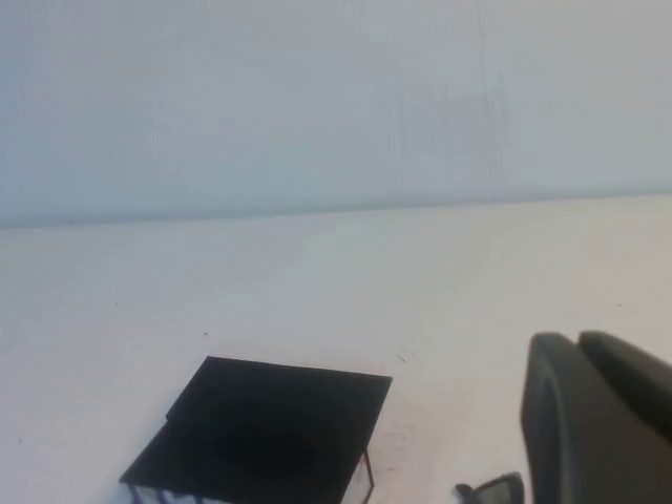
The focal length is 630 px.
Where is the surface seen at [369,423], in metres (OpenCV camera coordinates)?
(0.024, 0.110, 0.443)

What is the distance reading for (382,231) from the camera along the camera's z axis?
2.630 feet

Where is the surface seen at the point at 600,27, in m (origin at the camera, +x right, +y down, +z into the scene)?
(0.279, -0.249, 0.673)

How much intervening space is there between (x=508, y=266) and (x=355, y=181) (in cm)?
26.0

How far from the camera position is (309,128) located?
32.28 inches

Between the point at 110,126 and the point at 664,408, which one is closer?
the point at 664,408

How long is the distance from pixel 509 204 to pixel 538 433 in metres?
0.727

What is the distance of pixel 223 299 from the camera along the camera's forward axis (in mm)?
722

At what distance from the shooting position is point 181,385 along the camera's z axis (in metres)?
0.594

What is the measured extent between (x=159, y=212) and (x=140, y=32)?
0.867ft

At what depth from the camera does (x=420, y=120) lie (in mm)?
777

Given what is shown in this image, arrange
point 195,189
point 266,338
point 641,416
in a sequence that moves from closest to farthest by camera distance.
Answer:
point 641,416 → point 266,338 → point 195,189

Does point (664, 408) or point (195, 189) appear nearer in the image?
point (664, 408)

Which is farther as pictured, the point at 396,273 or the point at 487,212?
the point at 487,212

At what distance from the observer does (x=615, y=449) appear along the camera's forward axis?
76 mm

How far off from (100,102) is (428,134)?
442mm

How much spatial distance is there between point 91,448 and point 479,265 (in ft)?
1.375

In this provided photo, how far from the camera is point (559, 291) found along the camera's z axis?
2.029 ft

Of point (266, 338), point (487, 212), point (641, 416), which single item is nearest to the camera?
point (641, 416)

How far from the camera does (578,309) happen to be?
0.588m

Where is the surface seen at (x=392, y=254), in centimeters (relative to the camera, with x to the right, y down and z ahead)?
(6.8, -1.3, 74.5)

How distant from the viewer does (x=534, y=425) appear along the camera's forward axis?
0.368ft

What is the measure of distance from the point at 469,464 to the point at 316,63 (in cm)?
51.0
